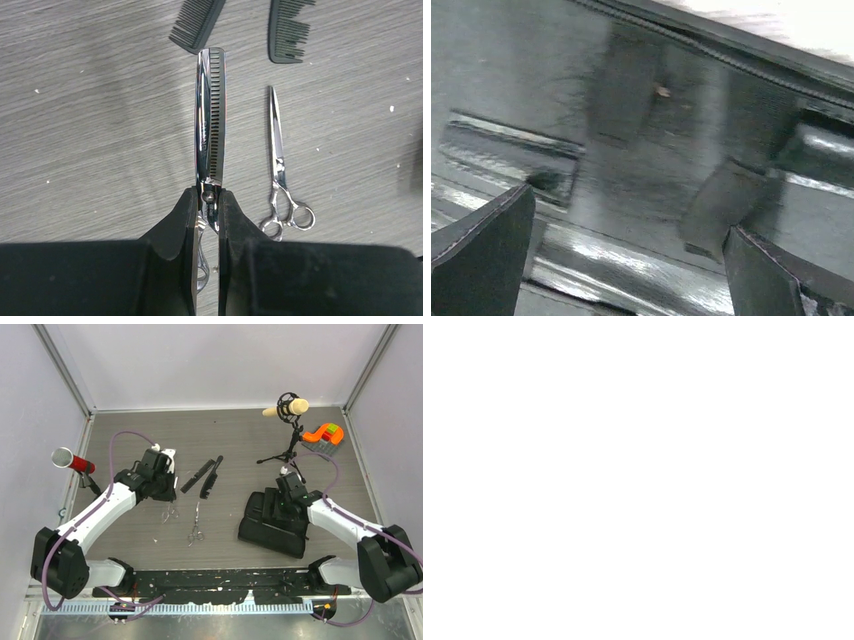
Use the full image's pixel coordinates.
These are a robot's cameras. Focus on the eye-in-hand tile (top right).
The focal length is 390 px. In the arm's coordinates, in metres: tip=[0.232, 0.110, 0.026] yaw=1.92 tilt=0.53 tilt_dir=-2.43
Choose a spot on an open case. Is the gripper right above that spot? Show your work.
Open case: pixel (652, 102)
Spot straight below the gripper: (629, 213)
Offset right in the image ~ 0.007 m
Offset up in the image ~ 0.046 m
Image right, in the arm's axes = (cos(yaw), sin(yaw)) = (cos(1.92), sin(1.92)) = (-0.342, 0.940)
Image up, in the arm's axes = (-sin(yaw), cos(yaw)) = (-0.940, -0.342)
Move = offset right * image right + offset up * image up = 0.007 * (-0.342, 0.940) + 0.046 * (-0.940, -0.342) = (-0.046, -0.009) m
Goal = tip + move = (0.232, 0.110) + (-0.046, -0.009) = (0.186, 0.101) m
Distance to move = sqrt((-0.046)**2 + (-0.009)**2) = 0.047 m
Lined up (within 0.02 m)? 0.047 >= 0.02, so no
